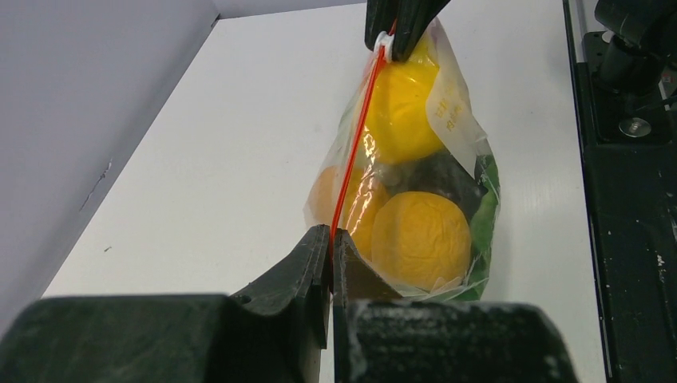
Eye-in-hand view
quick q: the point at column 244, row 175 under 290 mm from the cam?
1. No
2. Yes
1

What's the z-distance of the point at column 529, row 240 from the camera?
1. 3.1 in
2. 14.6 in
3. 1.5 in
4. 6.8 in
2

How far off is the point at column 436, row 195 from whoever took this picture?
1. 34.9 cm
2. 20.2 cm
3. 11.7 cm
2

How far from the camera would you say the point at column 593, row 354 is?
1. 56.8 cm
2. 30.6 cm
2

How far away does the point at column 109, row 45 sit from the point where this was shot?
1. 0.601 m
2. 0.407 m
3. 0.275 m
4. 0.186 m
1

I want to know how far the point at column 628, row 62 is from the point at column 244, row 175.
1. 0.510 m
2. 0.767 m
1

